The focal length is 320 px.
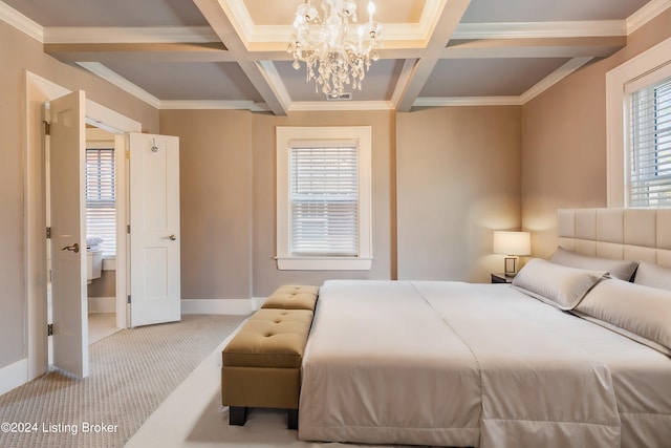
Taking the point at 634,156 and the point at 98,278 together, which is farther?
the point at 98,278

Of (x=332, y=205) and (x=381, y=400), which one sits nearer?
(x=381, y=400)

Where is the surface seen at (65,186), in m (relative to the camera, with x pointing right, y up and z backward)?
(-2.07, 0.29, -2.46)

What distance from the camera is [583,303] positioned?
2.09 m

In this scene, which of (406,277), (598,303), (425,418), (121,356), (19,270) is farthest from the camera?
(406,277)

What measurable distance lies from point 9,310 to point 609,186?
4.70m

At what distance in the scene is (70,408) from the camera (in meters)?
2.04

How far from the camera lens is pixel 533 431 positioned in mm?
1447

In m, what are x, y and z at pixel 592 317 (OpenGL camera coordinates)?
(1.63, -0.59, -2.03)

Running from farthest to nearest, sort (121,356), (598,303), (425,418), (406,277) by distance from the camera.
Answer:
1. (406,277)
2. (121,356)
3. (598,303)
4. (425,418)

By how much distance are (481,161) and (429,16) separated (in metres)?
2.19

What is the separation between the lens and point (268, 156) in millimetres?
4215

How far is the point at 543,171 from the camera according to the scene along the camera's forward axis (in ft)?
11.7

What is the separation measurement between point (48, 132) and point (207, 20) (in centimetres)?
159

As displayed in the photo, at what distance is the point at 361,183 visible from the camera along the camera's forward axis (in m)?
4.15

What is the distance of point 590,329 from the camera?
1846 millimetres

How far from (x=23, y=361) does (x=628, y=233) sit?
4530mm

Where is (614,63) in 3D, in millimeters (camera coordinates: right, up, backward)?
(2261, 1298, -2592)

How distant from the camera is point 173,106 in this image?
4094 millimetres

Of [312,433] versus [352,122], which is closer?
[312,433]

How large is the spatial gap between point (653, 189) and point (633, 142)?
0.41m

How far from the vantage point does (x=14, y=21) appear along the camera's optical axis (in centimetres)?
231

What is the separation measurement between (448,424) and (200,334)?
271cm
